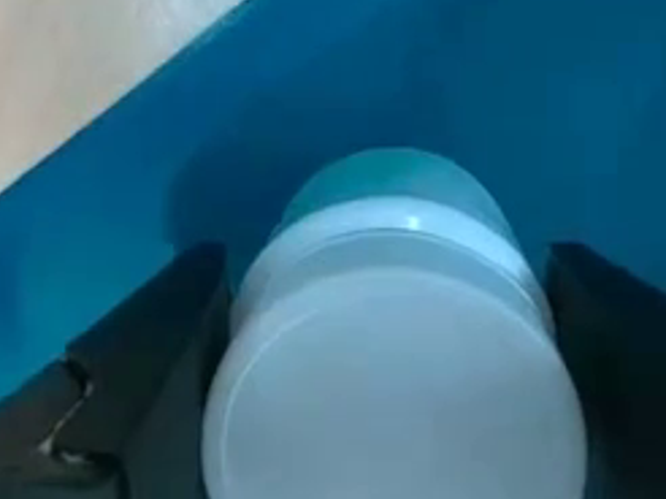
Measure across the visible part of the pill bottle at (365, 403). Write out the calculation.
True size: about 3.3 cm
Edges: (204, 457), (553, 341)
Size in the image = sqrt((553 - 204)^2 + (457 - 341)^2) = 368 px
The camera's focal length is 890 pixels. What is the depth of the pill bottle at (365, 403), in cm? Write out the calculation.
Distance from the camera = focal length * true size / size in the image = 890 * 3.3 / 368 = 8.0 cm
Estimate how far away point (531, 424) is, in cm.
7.8
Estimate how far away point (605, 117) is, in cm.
15.9
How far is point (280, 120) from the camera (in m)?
0.162
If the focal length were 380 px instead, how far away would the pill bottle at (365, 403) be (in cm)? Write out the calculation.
Distance from the camera = focal length * true size / size in the image = 380 * 3.3 / 368 = 3.4 cm
